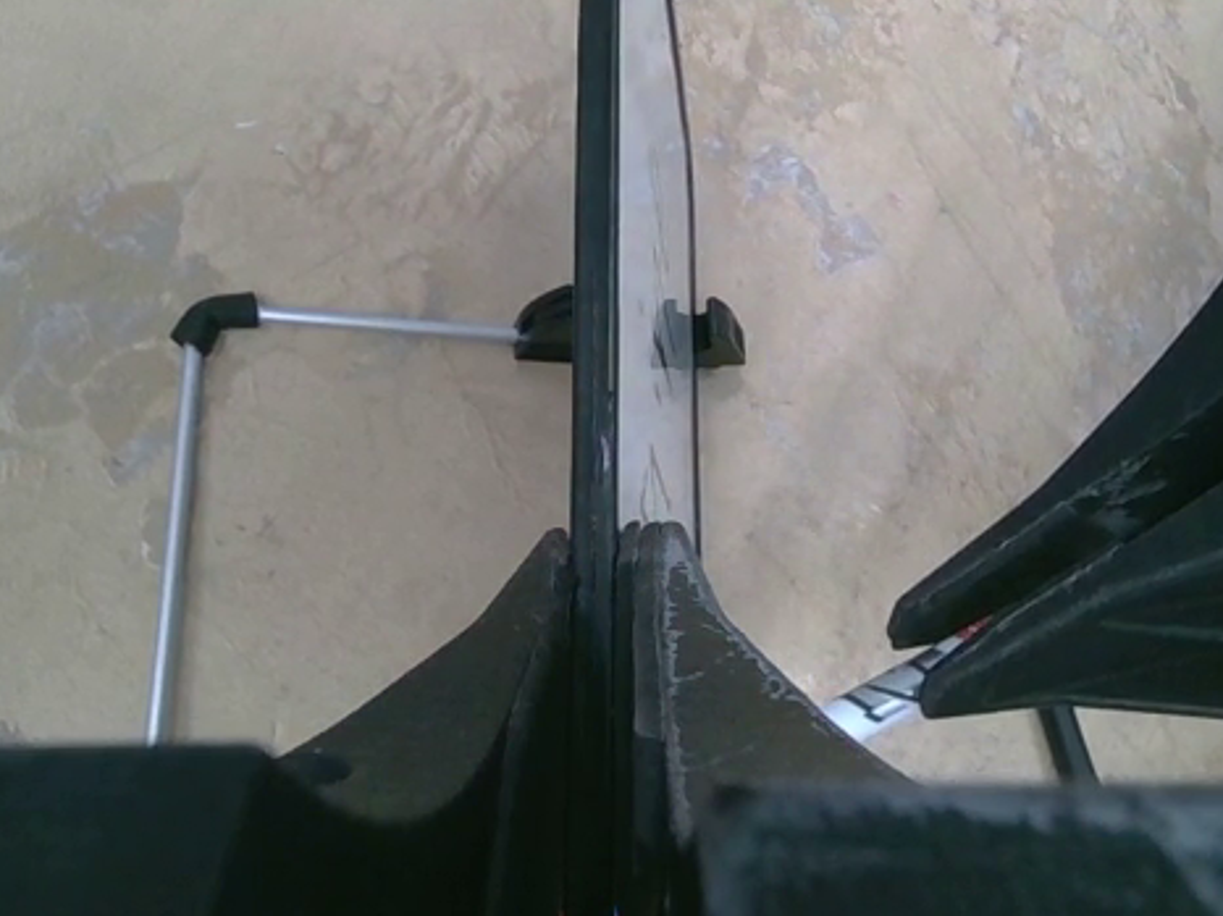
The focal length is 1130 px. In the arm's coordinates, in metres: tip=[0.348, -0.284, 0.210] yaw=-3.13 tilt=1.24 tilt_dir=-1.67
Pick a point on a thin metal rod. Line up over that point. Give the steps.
Thin metal rod: at (192, 360)
Where the gripper would land: (438, 686)
Offset right in the image ≈ -0.077 m
Offset up in the image ≈ 0.086 m
Image right, in the arm's axes = (cos(yaw), sin(yaw)) = (cos(-3.13), sin(-3.13)) = (-1.000, -0.012)
Image up, in the arm's axes = (-sin(yaw), cos(yaw)) = (0.012, -1.000)
Move = offset right × image right + offset up × image up = -0.077 × (-1.000, -0.012) + 0.086 × (0.012, -1.000) = (0.078, -0.085) m
New position = tip + move = (0.348, -0.284) + (0.078, -0.085) = (0.426, -0.369) m
Length of the move = √(0.078² + (-0.085)²) = 0.115 m
Lined up before the move (within 0.02 m)? 0.115 ≥ 0.02, so no
